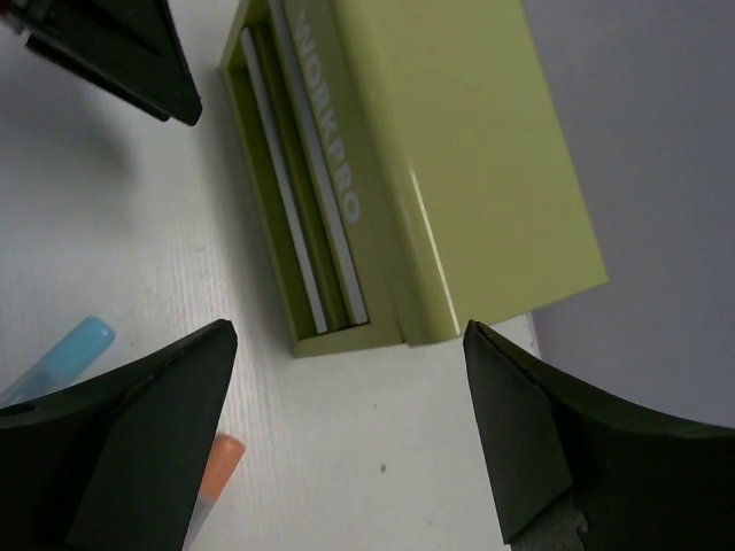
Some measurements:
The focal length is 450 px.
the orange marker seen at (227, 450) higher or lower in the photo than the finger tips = lower
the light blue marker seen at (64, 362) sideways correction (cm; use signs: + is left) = +19.6
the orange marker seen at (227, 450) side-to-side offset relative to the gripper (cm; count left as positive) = +9.8
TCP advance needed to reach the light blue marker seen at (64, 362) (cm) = 6.3
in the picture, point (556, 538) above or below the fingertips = below
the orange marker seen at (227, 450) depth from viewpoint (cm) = 33.4
